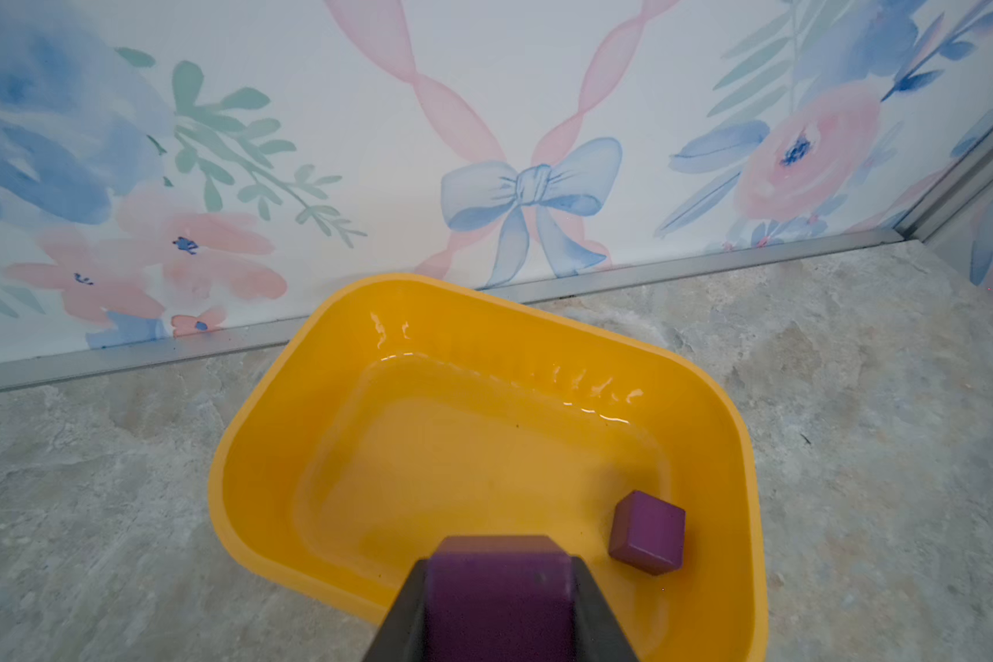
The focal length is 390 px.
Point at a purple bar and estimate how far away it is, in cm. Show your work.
Pixel: (501, 586)
Opposite edges: (425, 614), (572, 614)
Span in the image = 572 - 425 = 147 px
Physical span ≈ 2.7 cm
Distance from the camera = focal length * physical span / span in the image = 390 * 2.7 / 147 = 7.2 cm
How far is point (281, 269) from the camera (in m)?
0.284
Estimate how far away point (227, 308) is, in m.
0.295
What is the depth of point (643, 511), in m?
0.209
